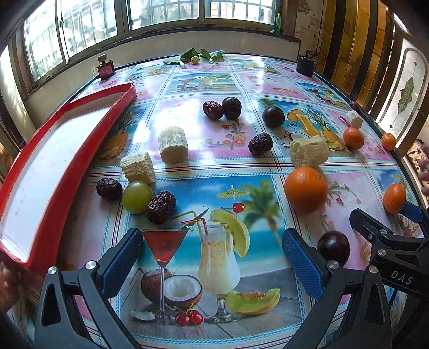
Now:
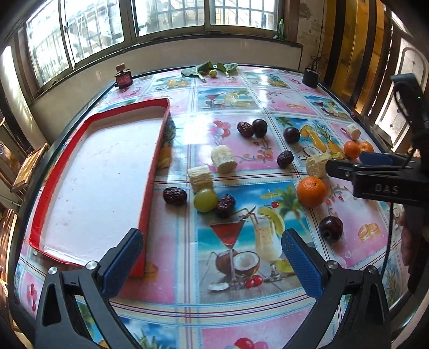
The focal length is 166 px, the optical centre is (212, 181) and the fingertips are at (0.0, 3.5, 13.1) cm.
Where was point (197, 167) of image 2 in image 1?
[134, 155]
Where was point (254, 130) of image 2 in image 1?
[223, 110]
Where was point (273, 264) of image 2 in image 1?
[222, 298]
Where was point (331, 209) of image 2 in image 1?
[325, 217]
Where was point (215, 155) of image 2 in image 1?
[161, 138]
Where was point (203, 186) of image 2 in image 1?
[135, 179]
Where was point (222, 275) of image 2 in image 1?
[148, 302]
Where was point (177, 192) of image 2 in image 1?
[107, 184]
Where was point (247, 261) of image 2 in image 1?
[182, 290]
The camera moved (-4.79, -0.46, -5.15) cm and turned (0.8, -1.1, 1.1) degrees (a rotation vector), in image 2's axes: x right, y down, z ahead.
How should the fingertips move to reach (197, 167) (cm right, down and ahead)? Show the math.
Same point in image 1: (134, 155)
Lens distortion: too large to triangulate
Depth by eye ~ 17.8 cm
Right of the camera = (x - centre x) * depth / focal length = (197 - 212) * 17.8 / 166 = -1.6 cm
Down from the camera = (y - centre y) * depth / focal length = (167 - 181) * 17.8 / 166 = -1.5 cm
From the fingertips = (right, down, depth) - fingertips = (-1.6, -1.5, 17.8) - (0.0, 3.5, 13.1) = (-1.6, -5.0, 4.7) cm
Is that point where the fingertips would close? no
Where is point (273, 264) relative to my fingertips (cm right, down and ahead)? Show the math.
Same point in image 1: (222, 298)
Lens distortion: too large to triangulate
Depth by eye ~ 13.4 cm
Right of the camera ~ 5.7 cm
Down from the camera ~ 7.7 cm
From the fingertips = (right, down, depth) - fingertips = (5.7, 7.7, 13.4) - (0.0, 3.5, 13.1) = (5.7, 4.2, 0.3) cm
Is that point where the fingertips would close? no
